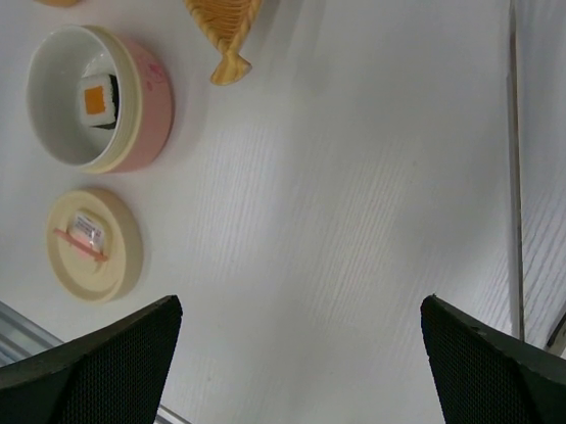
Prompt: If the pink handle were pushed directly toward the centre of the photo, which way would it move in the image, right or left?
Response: Right

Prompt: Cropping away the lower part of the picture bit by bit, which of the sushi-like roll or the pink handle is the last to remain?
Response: The sushi-like roll

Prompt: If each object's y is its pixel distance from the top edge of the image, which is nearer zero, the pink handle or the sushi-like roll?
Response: The sushi-like roll

